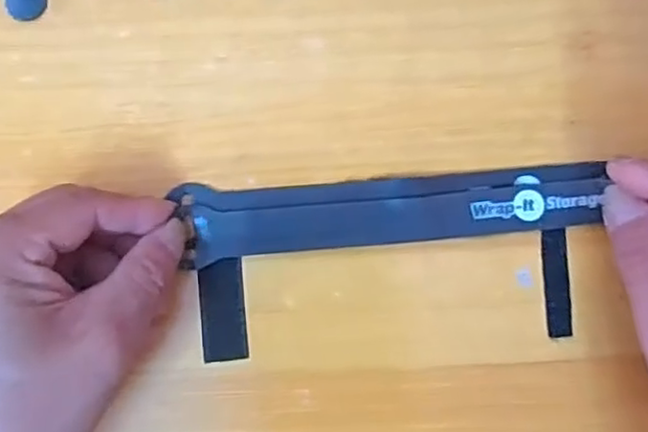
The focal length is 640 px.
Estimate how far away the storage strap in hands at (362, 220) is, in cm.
27.6
